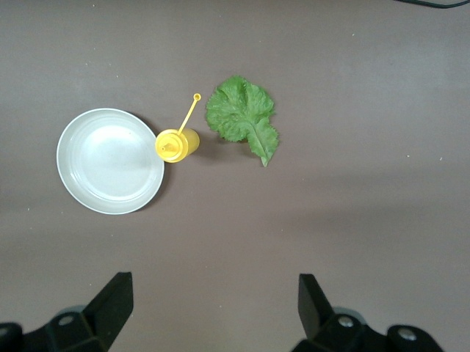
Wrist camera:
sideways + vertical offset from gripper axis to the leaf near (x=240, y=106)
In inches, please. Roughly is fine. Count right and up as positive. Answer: 1, 6
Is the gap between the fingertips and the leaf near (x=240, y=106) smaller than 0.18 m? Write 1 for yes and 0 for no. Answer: 0
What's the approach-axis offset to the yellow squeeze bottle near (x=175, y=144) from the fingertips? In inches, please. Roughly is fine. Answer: 10
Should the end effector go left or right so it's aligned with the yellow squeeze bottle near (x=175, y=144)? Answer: left
